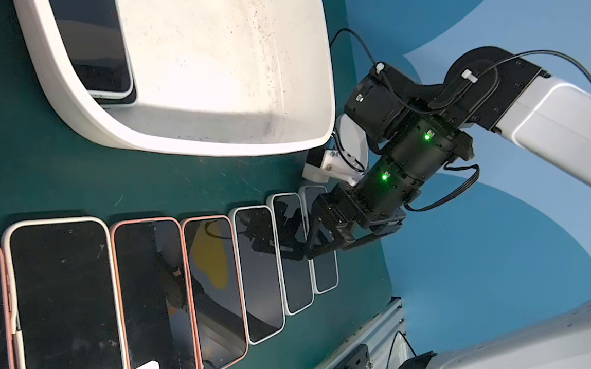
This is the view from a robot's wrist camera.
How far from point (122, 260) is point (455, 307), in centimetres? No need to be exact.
68
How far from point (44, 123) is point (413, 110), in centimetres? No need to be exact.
36
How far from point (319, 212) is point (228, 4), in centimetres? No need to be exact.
26
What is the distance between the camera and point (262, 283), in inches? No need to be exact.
16
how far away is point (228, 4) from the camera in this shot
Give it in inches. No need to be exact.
17
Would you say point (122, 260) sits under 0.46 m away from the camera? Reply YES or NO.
YES
